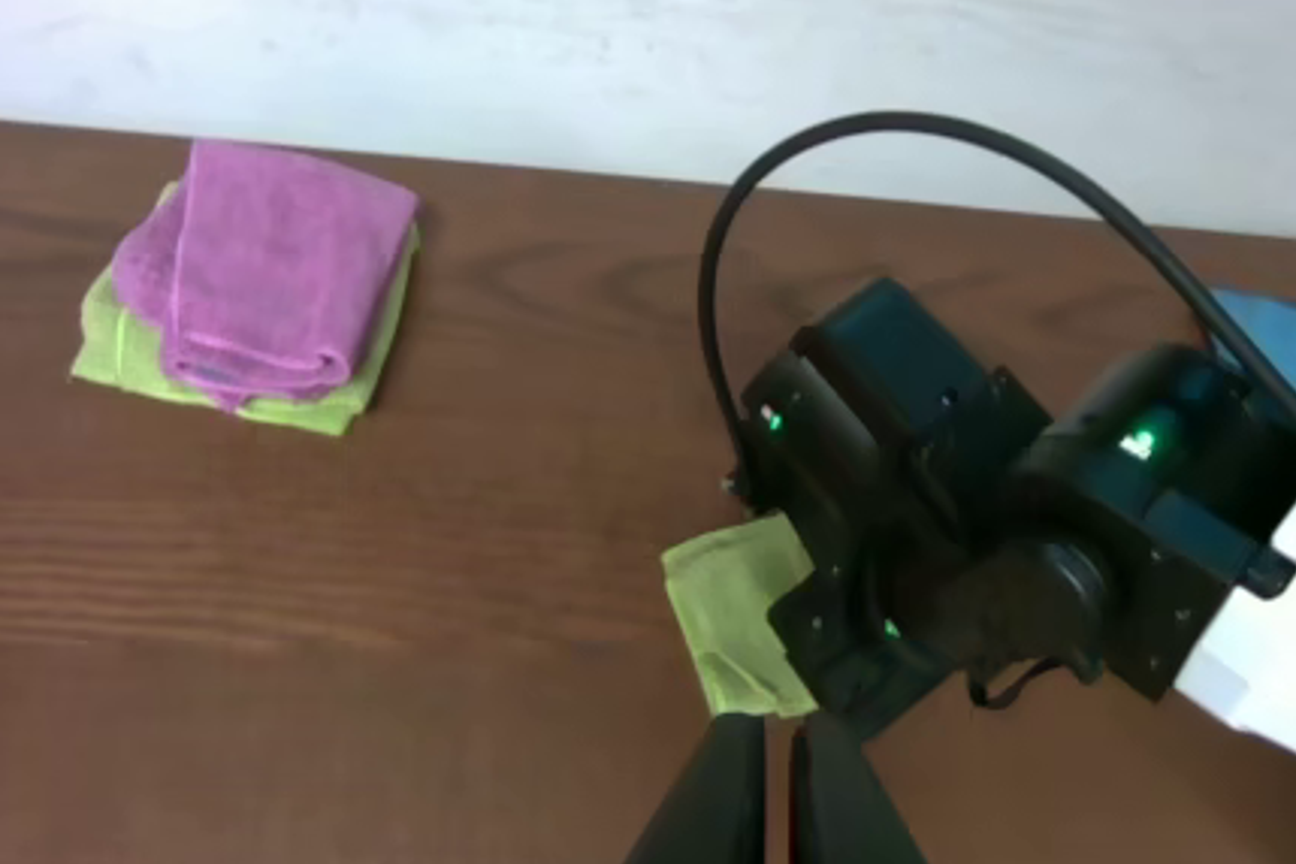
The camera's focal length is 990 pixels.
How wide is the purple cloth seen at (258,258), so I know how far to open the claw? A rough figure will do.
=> 145 mm
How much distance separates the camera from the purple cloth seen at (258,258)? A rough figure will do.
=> 518 mm
